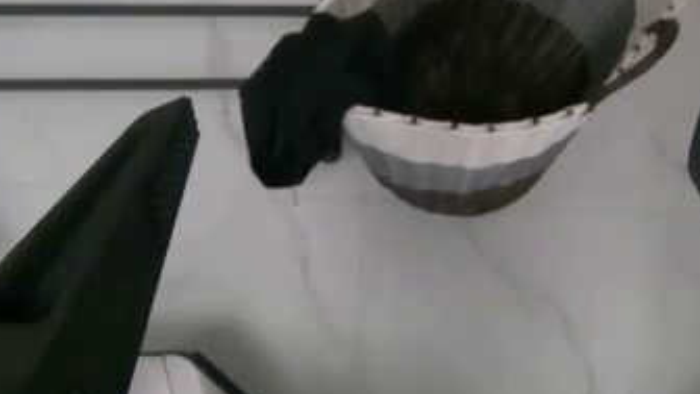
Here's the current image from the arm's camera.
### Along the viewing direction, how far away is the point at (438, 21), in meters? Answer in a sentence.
Measured from the camera, the point at (438, 21) is 1.087 m away.

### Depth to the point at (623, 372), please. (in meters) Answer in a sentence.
The point at (623, 372) appears at a camera distance of 1.079 m.

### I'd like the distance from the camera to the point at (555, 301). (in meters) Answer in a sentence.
From the lens, the point at (555, 301) is about 1.103 m away.

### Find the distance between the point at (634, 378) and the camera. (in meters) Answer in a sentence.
From the look of it, the point at (634, 378) is 1.077 m from the camera.

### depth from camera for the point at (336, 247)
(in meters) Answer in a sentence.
The distance from the camera to the point at (336, 247) is 1.116 m.

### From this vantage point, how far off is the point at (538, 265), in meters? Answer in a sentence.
Seen from the camera, the point at (538, 265) lies at a depth of 1.116 m.

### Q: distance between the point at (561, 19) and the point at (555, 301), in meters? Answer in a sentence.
In the real scene, the point at (561, 19) and the point at (555, 301) are separated by 0.459 m, point to point.

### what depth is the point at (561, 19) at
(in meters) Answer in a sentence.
The point at (561, 19) appears at a camera distance of 1.050 m.

